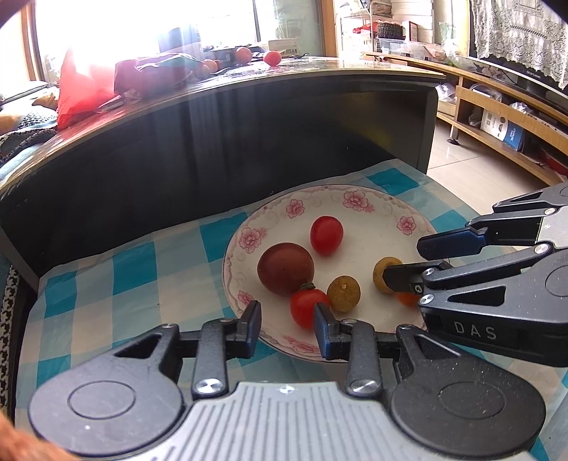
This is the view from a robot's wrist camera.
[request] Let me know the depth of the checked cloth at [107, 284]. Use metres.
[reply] 0.238m
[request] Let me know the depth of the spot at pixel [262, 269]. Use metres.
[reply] 0.194m
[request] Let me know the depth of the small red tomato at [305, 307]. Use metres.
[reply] 0.175m
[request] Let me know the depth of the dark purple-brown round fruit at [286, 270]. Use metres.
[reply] 0.190m
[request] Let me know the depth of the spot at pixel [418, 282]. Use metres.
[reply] 0.133m
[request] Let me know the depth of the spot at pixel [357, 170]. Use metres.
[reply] 0.348m
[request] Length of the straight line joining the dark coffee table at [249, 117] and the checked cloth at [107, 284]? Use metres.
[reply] 0.233m
